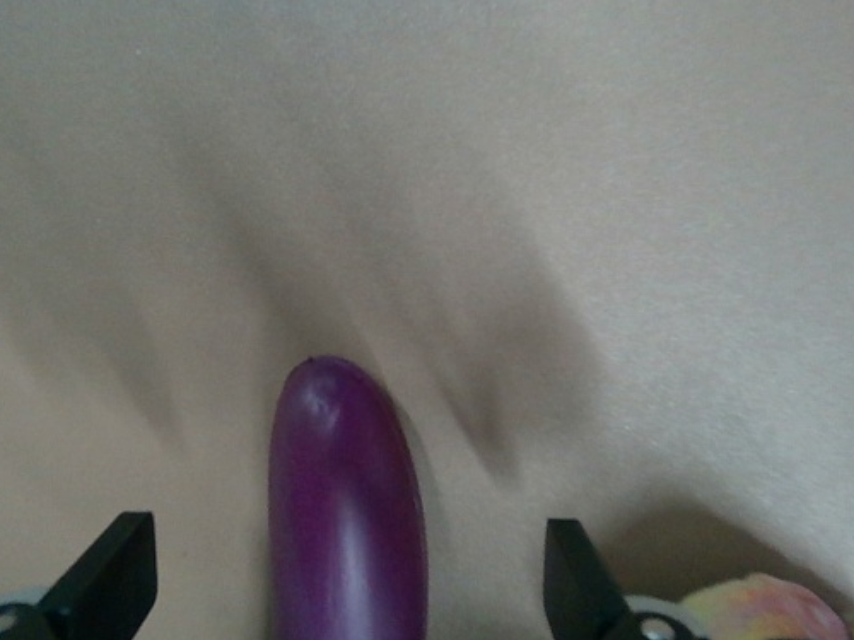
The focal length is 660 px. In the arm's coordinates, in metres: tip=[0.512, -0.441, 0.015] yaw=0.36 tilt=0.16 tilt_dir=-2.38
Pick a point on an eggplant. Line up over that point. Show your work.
Eggplant: pixel (349, 538)
Spot straight below the gripper: (351, 556)
Gap right in the picture ≈ 0.004 m
Gap up in the picture ≈ 0.014 m
Picture right, in the arm's axes = (cos(yaw), sin(yaw)) = (cos(0.36), sin(0.36)) = (0.936, 0.352)
Picture up, in the arm's axes = (-sin(yaw), cos(yaw)) = (-0.352, 0.936)
Move = gap right × picture right + gap up × picture up = 0.004 × (0.936, 0.352) + 0.014 × (-0.352, 0.936) = (-0.001, 0.015) m
Goal = tip + move = (0.512, -0.441) + (-0.001, 0.015) = (0.511, -0.426) m
Length of the move = √((-0.001)² + 0.015²) = 0.015 m
Lined up before moving (within 0.02 m)? 0.015 < 0.02, so yes
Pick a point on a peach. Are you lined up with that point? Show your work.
Peach: pixel (772, 613)
Spot straight below the gripper: (351, 556)
Gap right in the picture ≈ 0.096 m
Gap up in the picture ≈ -0.005 m
Picture right, in the arm's axes = (cos(yaw), sin(yaw)) = (cos(0.36), sin(0.36)) = (0.936, 0.352)
Picture up, in the arm's axes = (-sin(yaw), cos(yaw)) = (-0.352, 0.936)
Move = gap right × picture right + gap up × picture up = 0.096 × (0.936, 0.352) + (-0.005) × (-0.352, 0.936) = (0.092, 0.029) m
Goal = tip + move = (0.512, -0.441) + (0.092, 0.029) = (0.604, -0.412) m
Length of the move = √(0.092² + 0.029²) = 0.096 m
Lined up (within 0.02 m)? 0.096 ≥ 0.02, so no
